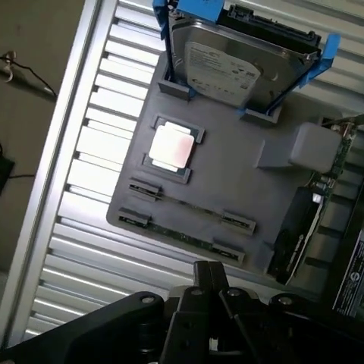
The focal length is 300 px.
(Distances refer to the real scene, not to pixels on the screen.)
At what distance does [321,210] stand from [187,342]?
22.3cm

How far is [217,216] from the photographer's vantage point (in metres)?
0.34

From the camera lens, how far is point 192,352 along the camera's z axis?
71mm

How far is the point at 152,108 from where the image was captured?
1.105 feet

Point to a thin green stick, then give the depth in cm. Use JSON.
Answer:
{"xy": [178, 234], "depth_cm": 34.2}

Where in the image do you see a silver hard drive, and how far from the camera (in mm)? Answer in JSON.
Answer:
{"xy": [233, 64], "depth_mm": 225}

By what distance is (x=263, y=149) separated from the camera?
330mm

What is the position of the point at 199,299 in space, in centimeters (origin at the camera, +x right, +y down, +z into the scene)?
(0.6, 4.2, 10.5)

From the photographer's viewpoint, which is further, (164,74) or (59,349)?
(164,74)

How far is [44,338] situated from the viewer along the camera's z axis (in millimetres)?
79

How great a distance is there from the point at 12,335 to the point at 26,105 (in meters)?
1.07

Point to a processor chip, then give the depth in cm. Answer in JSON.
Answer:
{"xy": [171, 145], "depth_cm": 32.4}

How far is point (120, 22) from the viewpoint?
0.35 metres

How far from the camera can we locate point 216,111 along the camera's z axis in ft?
1.10

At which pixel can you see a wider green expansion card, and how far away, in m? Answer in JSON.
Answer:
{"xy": [305, 213], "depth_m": 0.267}

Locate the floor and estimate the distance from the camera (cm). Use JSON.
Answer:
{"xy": [26, 137], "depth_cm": 121.2}

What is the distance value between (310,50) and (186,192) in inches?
7.70

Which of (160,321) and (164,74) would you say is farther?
(164,74)

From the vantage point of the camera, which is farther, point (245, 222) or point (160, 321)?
point (245, 222)

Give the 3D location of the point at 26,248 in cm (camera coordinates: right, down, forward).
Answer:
(-18.5, 7.9, 35.2)

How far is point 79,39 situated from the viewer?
343mm

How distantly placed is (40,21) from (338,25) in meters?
1.25

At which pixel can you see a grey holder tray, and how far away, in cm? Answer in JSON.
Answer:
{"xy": [230, 170], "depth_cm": 33.7}
